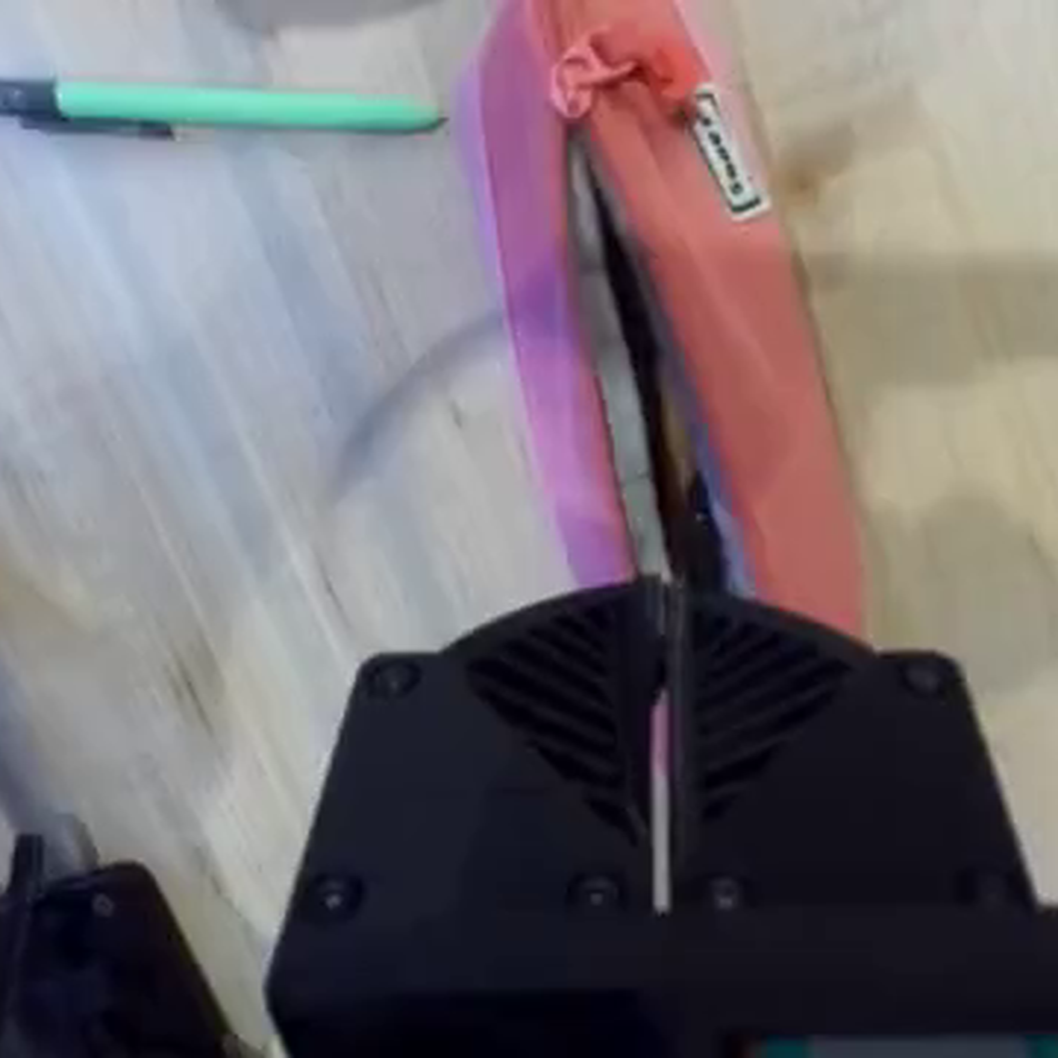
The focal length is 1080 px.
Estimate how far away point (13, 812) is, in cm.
39.4
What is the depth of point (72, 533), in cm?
36.6
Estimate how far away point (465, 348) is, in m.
0.346
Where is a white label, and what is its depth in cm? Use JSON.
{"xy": [712, 145], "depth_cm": 24.8}
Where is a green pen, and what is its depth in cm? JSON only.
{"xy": [54, 104], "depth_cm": 32.4}
